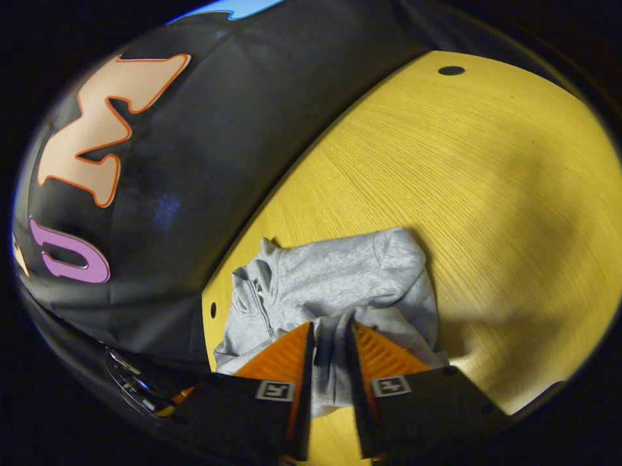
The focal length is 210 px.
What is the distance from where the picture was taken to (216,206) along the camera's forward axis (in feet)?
1.335

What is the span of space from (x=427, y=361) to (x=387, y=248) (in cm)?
12.2

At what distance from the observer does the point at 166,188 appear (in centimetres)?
33.0

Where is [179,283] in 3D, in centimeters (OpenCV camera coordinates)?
(-41.1, 17.1, 53.4)

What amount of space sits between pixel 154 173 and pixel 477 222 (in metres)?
0.494

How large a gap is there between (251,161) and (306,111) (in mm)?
150

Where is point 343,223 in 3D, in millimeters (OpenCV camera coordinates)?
(46, -15, 294)

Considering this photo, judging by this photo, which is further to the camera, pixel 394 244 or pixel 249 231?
pixel 249 231

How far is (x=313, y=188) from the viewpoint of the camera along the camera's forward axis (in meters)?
0.370

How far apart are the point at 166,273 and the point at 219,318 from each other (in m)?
0.212

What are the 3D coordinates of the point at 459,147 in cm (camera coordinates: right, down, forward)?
(17.6, -12.0, 18.4)

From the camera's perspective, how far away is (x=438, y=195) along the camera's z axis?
0.195 m

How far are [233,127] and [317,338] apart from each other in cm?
35.9

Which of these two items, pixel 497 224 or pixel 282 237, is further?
pixel 282 237

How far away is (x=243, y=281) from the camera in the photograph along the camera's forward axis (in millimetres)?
385

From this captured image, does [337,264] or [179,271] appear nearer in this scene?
[337,264]

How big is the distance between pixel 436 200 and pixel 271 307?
281mm

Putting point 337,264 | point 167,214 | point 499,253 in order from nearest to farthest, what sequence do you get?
1. point 499,253
2. point 337,264
3. point 167,214

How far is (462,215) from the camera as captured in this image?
168 millimetres

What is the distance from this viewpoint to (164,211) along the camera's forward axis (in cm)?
36.0

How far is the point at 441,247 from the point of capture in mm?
177

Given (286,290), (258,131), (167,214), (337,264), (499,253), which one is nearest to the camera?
(499,253)

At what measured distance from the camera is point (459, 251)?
16.2 centimetres
